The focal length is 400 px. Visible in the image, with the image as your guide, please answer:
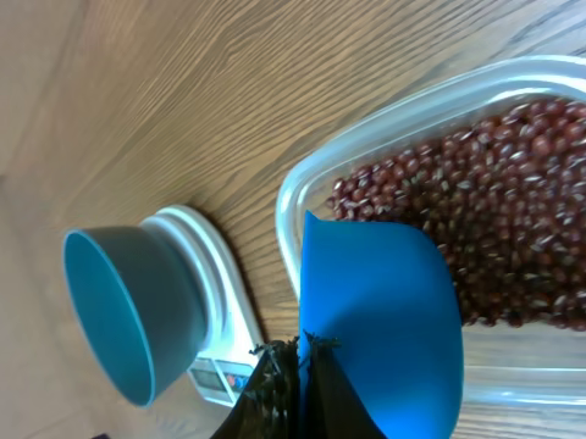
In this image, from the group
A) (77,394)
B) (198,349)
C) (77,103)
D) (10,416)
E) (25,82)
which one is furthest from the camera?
(77,394)

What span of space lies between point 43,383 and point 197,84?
0.98m

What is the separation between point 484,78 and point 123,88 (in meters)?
0.41

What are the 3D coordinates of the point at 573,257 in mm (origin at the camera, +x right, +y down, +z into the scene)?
(108, 15, 147)

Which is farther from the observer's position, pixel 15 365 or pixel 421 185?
pixel 15 365

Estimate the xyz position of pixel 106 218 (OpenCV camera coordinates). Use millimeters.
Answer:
(-263, -1, 570)

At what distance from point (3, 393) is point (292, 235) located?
106.8 cm

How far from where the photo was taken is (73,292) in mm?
406

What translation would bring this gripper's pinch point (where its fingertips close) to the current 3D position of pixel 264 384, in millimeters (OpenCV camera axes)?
(-9, -5, -25)

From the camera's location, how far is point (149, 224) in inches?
14.74

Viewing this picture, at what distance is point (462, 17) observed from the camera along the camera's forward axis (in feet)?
0.60

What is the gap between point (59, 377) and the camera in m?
1.01

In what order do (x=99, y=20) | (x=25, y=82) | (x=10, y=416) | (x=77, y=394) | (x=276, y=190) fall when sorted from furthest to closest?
(x=77, y=394), (x=10, y=416), (x=25, y=82), (x=99, y=20), (x=276, y=190)

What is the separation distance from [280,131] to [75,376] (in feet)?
3.27

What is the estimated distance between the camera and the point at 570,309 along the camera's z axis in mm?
149

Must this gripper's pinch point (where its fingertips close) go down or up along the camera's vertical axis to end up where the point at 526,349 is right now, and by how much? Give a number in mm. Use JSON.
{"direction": "down", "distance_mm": 35}

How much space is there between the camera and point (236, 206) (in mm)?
349

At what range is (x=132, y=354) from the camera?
414mm

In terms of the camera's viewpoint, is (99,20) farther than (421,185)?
Yes

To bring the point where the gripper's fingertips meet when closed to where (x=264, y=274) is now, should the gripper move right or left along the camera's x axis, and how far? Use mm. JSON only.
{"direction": "left", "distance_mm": 28}

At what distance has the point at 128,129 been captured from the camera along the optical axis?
0.45 metres

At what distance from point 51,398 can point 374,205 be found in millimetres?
1111

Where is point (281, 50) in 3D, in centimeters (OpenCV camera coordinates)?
(-0.8, -11.4, 26.7)

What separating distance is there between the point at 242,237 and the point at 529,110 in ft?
0.84

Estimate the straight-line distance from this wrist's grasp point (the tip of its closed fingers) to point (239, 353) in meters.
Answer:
0.29

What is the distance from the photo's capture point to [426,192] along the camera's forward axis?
18.3cm

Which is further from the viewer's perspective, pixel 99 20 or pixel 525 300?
pixel 99 20
